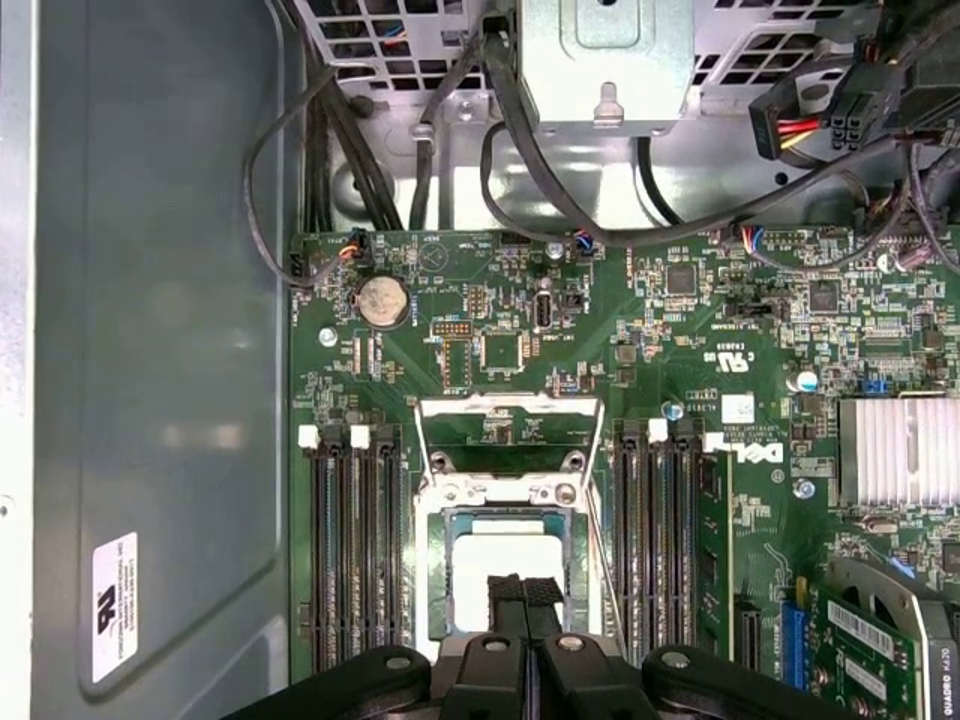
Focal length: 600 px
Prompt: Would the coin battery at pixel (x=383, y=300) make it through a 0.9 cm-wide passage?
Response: no

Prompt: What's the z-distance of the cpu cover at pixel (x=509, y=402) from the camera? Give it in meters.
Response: Depth: 0.243 m.

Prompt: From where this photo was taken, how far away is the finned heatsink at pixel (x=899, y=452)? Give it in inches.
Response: It's roughly 9.1 in from the lens.

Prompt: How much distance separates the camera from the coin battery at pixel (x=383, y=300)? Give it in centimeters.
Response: Roughly 24.1 cm from the viewpoint.

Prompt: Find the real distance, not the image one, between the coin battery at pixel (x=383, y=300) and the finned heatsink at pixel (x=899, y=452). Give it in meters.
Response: Around 0.213 m, point to point.

